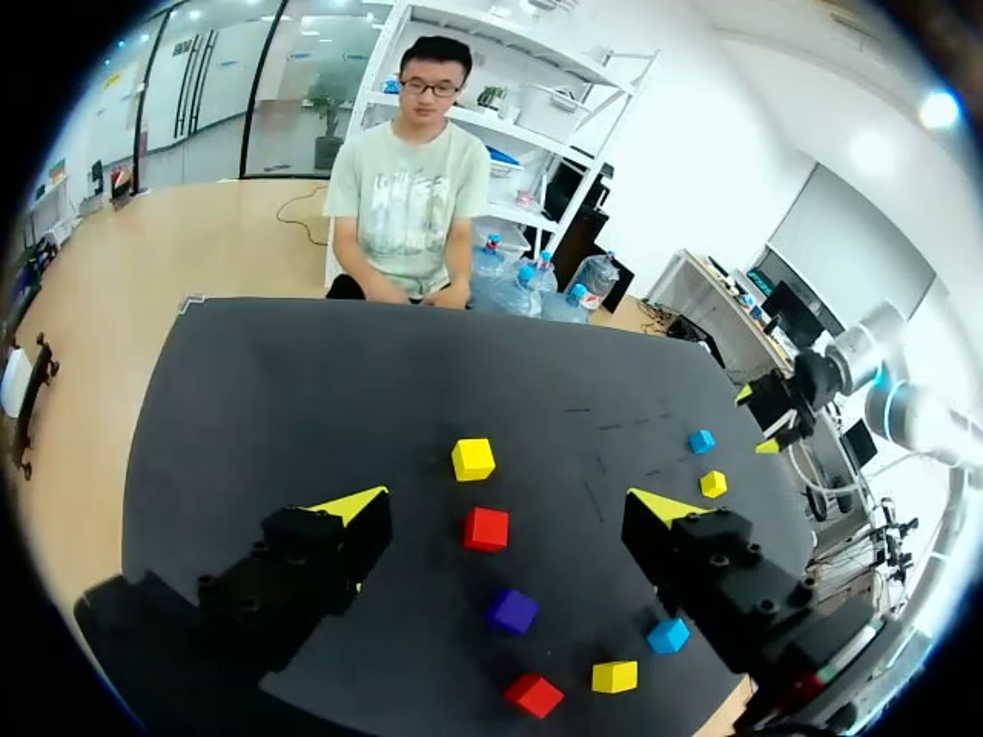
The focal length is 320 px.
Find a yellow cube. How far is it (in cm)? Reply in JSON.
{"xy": [472, 456], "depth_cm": 28.5}
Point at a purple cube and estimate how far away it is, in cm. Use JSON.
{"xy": [513, 610], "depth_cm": 20.2}
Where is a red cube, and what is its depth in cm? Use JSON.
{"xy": [486, 525], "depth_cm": 24.7}
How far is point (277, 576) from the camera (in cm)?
4.7
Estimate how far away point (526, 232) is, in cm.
207.0
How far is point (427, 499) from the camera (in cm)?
27.0
